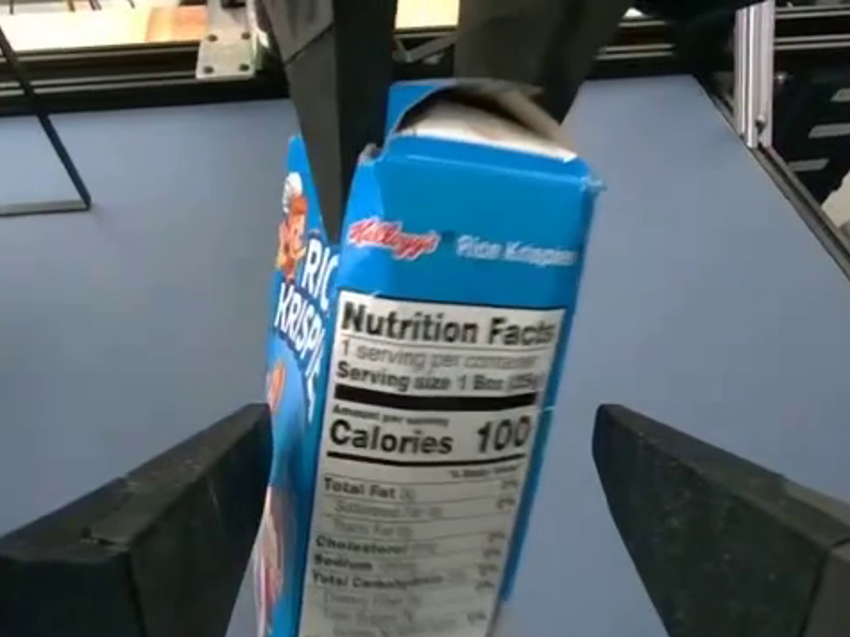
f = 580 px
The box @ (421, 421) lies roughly 3 cm from the fingertips.
